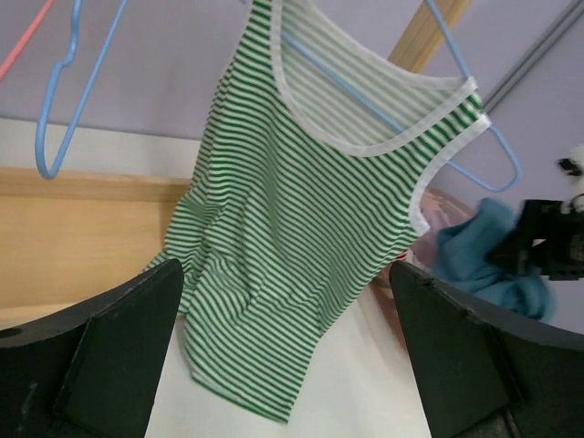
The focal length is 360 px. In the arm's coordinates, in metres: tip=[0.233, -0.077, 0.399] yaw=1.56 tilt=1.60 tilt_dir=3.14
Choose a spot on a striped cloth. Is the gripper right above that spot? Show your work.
Striped cloth: pixel (298, 205)
Spot straight below the gripper: below the picture
Offset right in the picture ≈ 0.093 m
Offset up in the picture ≈ 0.260 m
Picture right, in the arm's axes = (cos(yaw), sin(yaw)) = (cos(1.56), sin(1.56)) = (0.011, 1.000)
Picture up, in the arm's axes = (-sin(yaw), cos(yaw)) = (-1.000, 0.011)
Move = offset right * picture right + offset up * picture up = 0.093 * (0.011, 1.000) + 0.260 * (-1.000, 0.011) = (-0.259, 0.096) m
Target = tip + move = (0.233, -0.077) + (-0.259, 0.096) = (-0.026, 0.019) m
Length of the move = sqrt((-0.259)^2 + 0.096^2) = 0.276 m
Lined up (within 0.02 m)? 0.276 >= 0.02, so no
